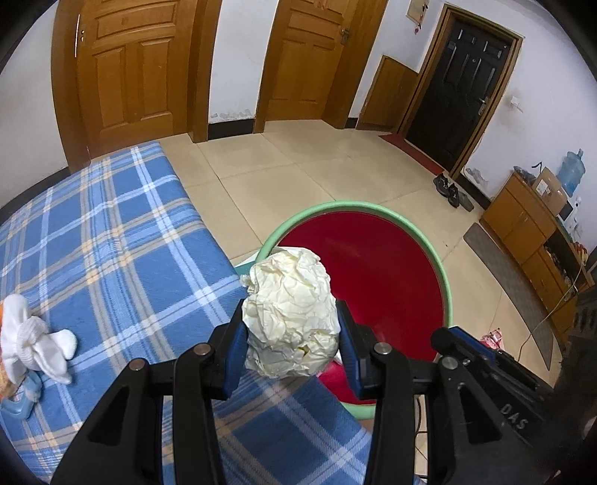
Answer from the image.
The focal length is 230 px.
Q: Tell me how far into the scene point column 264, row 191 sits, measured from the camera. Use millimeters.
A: approx. 1150 mm
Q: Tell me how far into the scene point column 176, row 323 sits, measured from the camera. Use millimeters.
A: approx. 140 mm
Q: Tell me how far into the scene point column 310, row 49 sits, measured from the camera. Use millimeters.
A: approx. 1364 mm
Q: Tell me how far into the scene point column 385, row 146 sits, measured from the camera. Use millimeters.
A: approx. 2027 mm
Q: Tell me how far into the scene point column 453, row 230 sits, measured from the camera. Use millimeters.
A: approx. 1356 mm
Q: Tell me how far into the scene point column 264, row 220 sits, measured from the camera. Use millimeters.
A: approx. 1020 mm
